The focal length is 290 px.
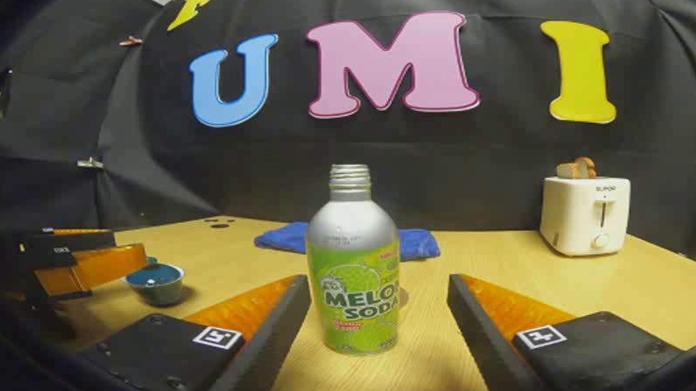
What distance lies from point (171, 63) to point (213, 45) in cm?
23.6

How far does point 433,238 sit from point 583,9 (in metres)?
0.76

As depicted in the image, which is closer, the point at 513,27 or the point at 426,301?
the point at 426,301

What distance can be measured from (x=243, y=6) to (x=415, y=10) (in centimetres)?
54.5

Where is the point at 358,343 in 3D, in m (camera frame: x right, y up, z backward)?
(0.005, -0.134, -0.194)

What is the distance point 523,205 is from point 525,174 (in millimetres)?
81

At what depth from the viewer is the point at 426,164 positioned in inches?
23.34

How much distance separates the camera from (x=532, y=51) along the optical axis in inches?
17.48

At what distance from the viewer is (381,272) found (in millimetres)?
187

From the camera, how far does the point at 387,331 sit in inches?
7.84

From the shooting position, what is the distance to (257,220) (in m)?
0.77

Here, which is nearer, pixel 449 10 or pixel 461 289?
pixel 461 289

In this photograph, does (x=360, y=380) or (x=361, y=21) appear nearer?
(x=360, y=380)

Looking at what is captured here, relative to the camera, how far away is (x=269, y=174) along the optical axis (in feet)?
2.36

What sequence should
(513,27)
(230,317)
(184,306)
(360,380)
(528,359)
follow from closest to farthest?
(528,359) < (230,317) < (360,380) < (184,306) < (513,27)

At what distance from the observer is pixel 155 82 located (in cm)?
81.7

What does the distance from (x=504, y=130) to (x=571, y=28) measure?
361 mm

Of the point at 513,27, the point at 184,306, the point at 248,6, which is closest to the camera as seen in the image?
the point at 184,306

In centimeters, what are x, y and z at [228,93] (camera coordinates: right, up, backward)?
(-35.5, 32.3, -70.9)

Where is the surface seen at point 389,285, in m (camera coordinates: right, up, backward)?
(0.029, -0.074, -0.193)

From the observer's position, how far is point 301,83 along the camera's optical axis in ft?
2.10

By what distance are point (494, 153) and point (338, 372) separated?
54.9 cm

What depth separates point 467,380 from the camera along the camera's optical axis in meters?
0.15
